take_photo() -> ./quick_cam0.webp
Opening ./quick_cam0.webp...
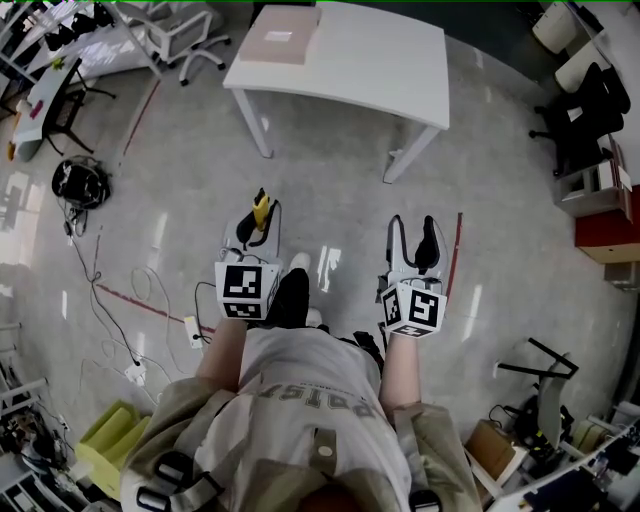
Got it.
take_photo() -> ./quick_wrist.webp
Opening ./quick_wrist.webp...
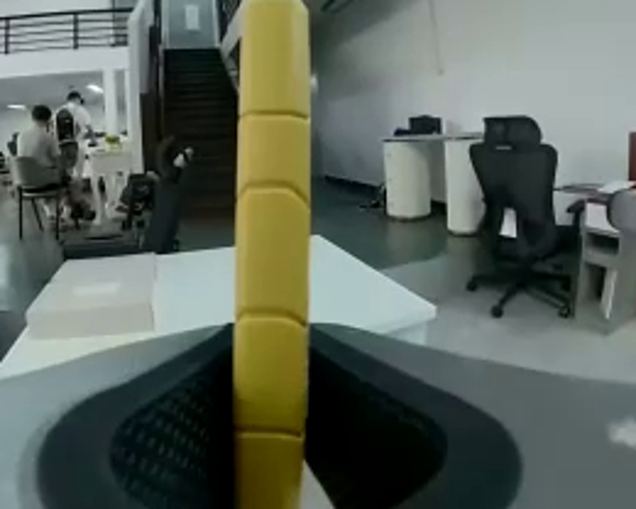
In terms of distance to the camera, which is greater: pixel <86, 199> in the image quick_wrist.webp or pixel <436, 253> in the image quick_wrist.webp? pixel <86, 199> in the image quick_wrist.webp
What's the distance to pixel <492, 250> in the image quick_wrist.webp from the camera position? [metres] 2.17m
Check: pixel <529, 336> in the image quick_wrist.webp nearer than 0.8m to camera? no
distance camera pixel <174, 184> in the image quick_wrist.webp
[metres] 1.25m
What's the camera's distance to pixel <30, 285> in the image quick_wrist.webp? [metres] 1.98m
